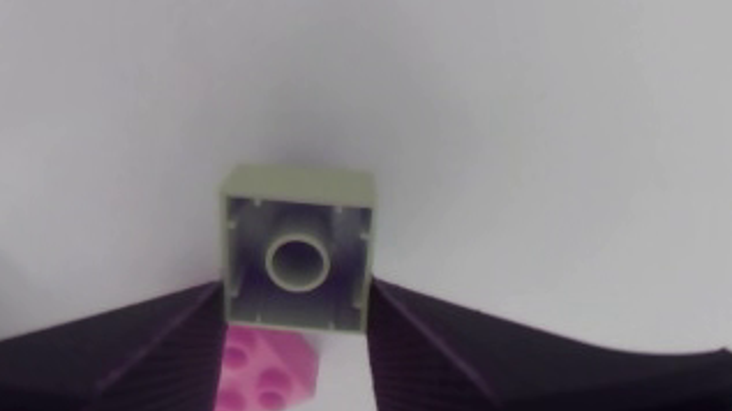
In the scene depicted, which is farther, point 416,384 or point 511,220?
point 511,220

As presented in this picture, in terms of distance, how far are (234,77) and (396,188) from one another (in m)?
0.05

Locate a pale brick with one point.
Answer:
(299, 238)

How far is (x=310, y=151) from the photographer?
0.13 metres

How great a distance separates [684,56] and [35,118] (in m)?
0.18

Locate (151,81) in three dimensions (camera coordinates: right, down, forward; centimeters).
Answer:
(-5.5, -3.1, 12.5)

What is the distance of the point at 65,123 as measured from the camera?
12.8 cm

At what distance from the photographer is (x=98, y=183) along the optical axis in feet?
0.44

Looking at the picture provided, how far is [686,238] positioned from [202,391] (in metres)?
0.14

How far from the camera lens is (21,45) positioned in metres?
0.12

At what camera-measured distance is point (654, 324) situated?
5.89 inches

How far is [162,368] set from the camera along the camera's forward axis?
64 millimetres

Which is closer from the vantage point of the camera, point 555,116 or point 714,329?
point 555,116

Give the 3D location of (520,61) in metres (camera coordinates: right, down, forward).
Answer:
(0.039, -0.035, 0.124)

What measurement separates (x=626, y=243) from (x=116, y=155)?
14.6cm

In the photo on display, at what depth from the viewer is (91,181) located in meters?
0.13

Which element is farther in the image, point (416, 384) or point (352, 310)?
point (352, 310)

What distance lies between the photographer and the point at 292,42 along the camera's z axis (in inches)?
4.81
